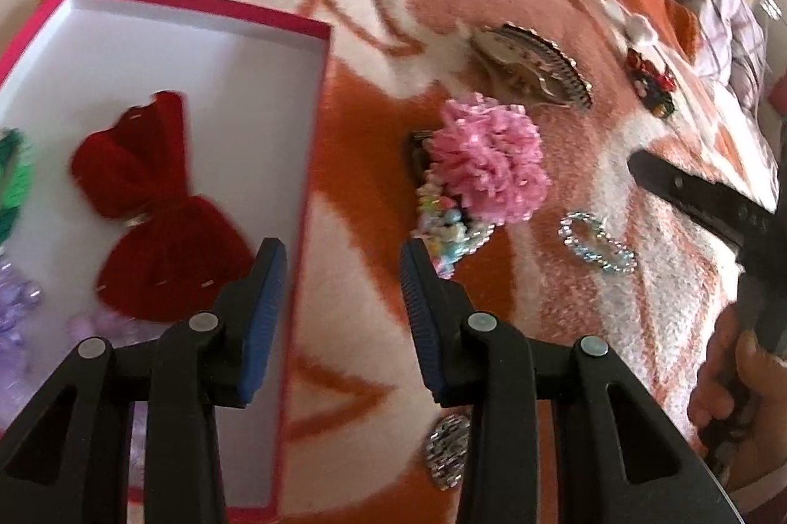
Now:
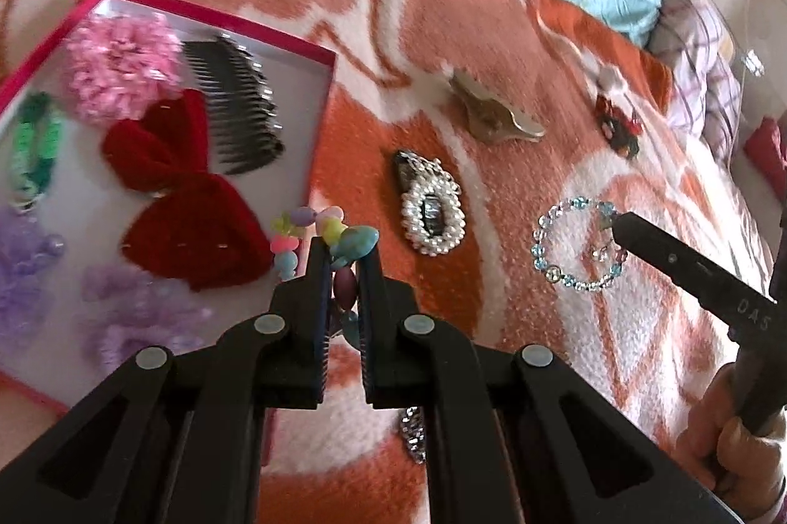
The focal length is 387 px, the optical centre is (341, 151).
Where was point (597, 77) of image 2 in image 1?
[625, 28]
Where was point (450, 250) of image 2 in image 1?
[478, 248]
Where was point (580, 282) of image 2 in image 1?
[621, 271]
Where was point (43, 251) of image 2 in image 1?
[20, 302]
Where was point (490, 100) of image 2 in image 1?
[515, 63]
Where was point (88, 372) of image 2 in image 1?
hidden
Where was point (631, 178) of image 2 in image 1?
[668, 141]
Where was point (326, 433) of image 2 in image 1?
[344, 467]
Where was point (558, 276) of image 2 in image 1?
[598, 267]
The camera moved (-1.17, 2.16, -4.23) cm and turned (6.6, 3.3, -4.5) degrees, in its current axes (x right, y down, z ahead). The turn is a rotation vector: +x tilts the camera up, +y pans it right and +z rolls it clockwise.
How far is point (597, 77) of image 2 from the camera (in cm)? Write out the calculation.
Same point in image 1: (625, 28)
Lens distortion: too large to triangulate
Estimated depth ≈ 51.5 cm
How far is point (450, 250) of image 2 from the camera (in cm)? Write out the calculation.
Same point in image 1: (478, 248)
Lens distortion: too large to triangulate
Estimated depth ≈ 27.4 cm
